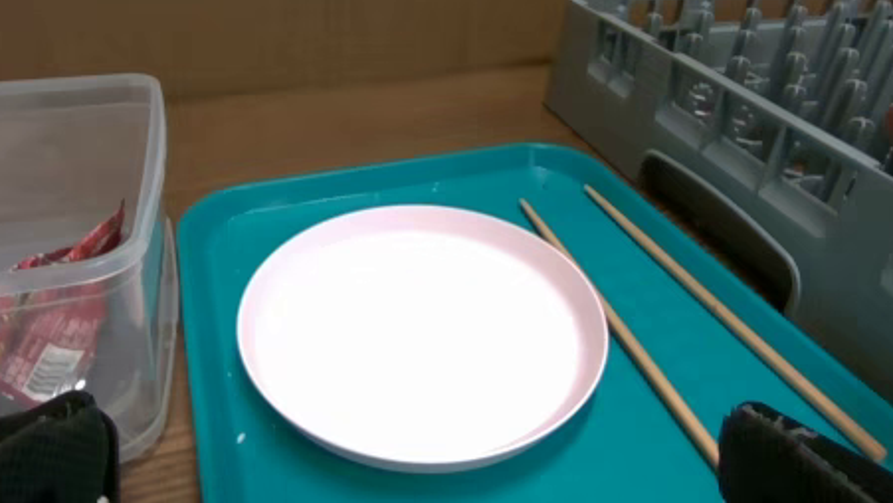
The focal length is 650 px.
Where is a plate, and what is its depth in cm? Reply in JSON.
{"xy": [424, 327], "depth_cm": 34.3}
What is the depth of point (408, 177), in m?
0.470
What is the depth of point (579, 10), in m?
0.540
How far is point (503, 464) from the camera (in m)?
0.281
